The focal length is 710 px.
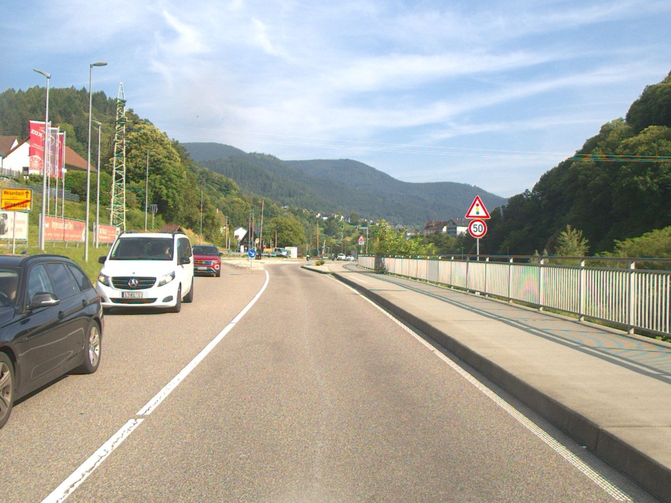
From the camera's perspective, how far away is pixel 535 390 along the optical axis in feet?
24.1

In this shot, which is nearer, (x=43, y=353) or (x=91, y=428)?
(x=91, y=428)

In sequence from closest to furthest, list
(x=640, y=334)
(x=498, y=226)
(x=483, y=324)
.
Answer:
(x=640, y=334)
(x=483, y=324)
(x=498, y=226)

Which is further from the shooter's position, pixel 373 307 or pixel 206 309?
pixel 373 307

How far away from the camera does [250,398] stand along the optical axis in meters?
7.36

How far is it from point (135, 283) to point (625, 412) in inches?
504

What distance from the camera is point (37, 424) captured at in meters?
6.15

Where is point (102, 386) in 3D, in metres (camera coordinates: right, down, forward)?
(-2.59, 1.43, 7.91)

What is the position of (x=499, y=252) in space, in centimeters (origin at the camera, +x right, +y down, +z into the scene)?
(452, 4, 1977)

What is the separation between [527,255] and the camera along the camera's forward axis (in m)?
17.4

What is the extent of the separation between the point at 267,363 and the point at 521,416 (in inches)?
151

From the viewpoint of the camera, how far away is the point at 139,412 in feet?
21.7

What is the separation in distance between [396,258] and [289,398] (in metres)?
32.9

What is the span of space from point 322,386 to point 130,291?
991 cm

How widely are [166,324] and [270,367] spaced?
546cm

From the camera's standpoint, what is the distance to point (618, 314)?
1241cm

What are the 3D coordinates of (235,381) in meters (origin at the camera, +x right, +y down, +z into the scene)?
(-1.13, 1.40, 8.12)

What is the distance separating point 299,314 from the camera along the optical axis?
16706 mm

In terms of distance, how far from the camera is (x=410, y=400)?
23.9 feet

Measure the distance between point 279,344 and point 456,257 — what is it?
15.0 metres

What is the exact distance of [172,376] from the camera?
8373 mm

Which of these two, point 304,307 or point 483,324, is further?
point 304,307

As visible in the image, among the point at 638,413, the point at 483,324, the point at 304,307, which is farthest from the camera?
the point at 304,307
